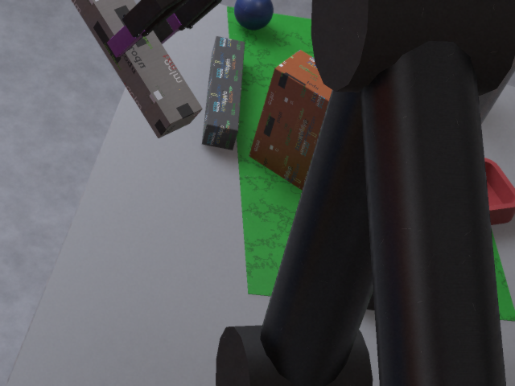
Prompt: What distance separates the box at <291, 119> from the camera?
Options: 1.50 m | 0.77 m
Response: 1.50 m

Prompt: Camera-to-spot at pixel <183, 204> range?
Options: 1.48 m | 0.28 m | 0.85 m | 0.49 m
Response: 1.48 m

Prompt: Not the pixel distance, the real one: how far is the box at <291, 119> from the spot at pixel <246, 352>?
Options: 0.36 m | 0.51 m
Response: 0.51 m

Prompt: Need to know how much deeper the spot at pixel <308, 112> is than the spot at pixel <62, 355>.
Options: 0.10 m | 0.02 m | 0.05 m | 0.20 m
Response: 0.20 m

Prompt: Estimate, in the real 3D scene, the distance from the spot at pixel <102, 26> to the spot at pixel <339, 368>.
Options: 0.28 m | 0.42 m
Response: 0.42 m

